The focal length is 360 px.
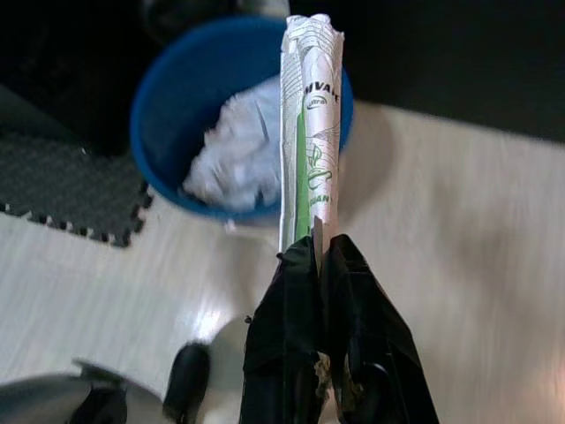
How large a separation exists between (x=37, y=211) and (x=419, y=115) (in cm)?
87.1

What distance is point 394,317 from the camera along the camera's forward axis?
0.072 metres

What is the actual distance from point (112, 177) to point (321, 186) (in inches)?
31.05

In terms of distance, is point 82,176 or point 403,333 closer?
point 403,333

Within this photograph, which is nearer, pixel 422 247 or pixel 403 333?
pixel 403 333

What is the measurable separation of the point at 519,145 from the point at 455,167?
128mm

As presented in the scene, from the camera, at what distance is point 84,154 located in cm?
81.5

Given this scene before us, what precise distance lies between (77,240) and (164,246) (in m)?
0.215

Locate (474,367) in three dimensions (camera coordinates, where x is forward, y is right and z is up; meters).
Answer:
(0.595, 0.319, -0.264)

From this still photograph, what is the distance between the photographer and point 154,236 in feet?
2.484

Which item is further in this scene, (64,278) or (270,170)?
(64,278)

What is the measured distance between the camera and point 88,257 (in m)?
0.772

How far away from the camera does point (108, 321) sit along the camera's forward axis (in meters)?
0.722

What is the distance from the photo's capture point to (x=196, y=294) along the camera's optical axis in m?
0.703

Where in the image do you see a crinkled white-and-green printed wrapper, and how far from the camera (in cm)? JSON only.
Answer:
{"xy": [309, 132], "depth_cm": 13.1}

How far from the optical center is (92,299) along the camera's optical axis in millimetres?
742

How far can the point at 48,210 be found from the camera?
81.0 centimetres

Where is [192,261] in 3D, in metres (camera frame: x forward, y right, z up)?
(0.725, -0.185, -0.108)
